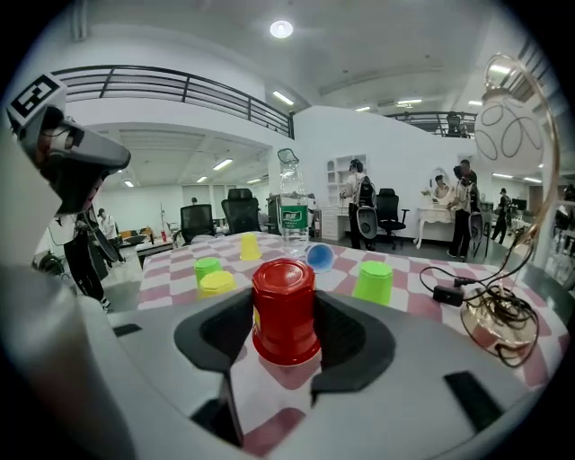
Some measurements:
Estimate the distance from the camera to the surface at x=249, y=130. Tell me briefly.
8.5 feet, roughly.
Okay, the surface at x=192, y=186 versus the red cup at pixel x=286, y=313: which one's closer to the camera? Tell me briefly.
The red cup at pixel x=286, y=313 is closest.
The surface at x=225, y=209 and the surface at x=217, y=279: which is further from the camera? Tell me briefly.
the surface at x=225, y=209
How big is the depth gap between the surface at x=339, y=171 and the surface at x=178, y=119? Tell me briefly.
About 4.4 feet further away.
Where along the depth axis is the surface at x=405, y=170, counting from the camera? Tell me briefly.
6.9 feet.
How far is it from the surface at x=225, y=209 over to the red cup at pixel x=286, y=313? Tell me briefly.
Close to 6.1 feet.
